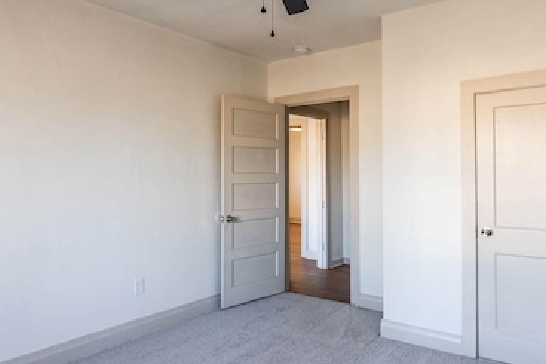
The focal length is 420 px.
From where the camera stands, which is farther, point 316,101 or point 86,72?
point 316,101

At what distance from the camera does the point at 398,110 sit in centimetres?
343

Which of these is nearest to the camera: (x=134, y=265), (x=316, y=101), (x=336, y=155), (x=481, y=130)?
(x=481, y=130)

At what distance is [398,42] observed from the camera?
3416 millimetres

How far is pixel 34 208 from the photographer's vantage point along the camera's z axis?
120 inches

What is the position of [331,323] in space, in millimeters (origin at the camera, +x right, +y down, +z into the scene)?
(540, 1278, 3855)

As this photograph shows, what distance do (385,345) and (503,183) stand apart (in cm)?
153

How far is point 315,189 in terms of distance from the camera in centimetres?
649

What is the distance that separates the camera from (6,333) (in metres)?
2.89

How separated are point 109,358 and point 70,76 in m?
2.12

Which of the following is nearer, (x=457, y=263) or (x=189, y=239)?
(x=457, y=263)

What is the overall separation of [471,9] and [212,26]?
6.97 ft

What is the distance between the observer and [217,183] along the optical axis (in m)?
4.37

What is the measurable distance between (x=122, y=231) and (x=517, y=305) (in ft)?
9.99

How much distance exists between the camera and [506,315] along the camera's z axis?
2.95 metres

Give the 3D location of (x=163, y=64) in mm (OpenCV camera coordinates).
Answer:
(-984, -1068, 3886)

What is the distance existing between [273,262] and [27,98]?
2865mm

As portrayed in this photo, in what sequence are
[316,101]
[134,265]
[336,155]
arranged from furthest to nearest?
[336,155] > [316,101] > [134,265]

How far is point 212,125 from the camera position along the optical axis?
433 cm

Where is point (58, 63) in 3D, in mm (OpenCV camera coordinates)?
(-1565, -872, 3166)

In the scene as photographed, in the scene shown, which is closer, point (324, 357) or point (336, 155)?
point (324, 357)

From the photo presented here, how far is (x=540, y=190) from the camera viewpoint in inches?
110

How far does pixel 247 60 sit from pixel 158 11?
141 cm
